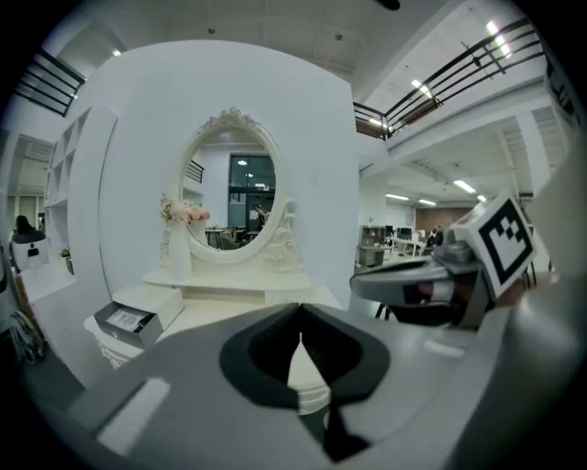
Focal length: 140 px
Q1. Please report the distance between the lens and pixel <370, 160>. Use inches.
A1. approx. 95.7 in

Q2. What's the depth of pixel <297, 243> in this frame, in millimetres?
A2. approx. 645 mm

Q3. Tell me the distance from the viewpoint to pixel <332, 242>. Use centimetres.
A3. approx. 67.6 cm

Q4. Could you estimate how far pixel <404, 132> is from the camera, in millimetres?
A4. approx. 1765 mm

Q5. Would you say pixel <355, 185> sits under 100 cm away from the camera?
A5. yep

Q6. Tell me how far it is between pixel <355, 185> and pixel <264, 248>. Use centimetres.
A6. approx. 55.3 cm

